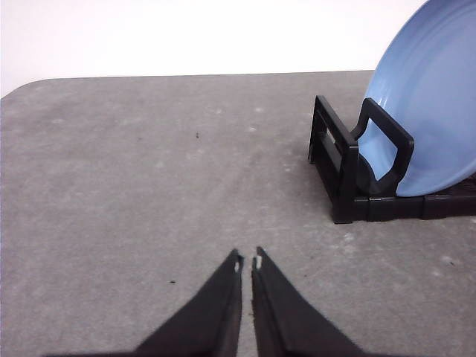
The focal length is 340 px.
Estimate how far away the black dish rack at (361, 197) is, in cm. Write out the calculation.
Physical span ≈ 9.4 cm
Opposite edges: (391, 117), (391, 219)
Apparent span = 219 − 117 = 102 px
Depth = focal length × physical span ÷ apparent span = 340 × 9.4 ÷ 102 = 31.3 cm
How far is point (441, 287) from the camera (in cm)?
25.1
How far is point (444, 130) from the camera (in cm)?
31.2
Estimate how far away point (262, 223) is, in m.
0.312
